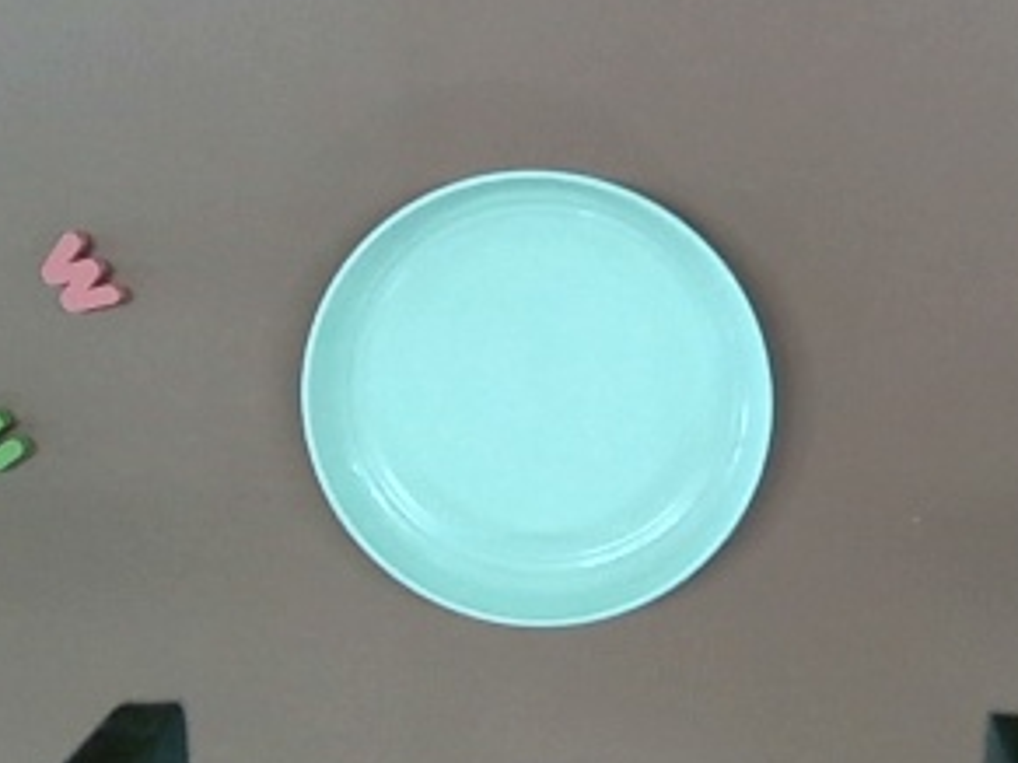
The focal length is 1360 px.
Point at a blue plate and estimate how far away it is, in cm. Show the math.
Location: (533, 393)
Edges: (302, 399), (771, 399)
Span in the image = 771 − 302 = 469 px
True span ≈ 19.8 cm
Depth = focal length × true span / span in the image = 1360 × 19.8 / 469 = 57.4 cm
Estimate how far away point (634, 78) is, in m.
0.571
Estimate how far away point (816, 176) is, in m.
0.576
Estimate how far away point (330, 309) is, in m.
0.567
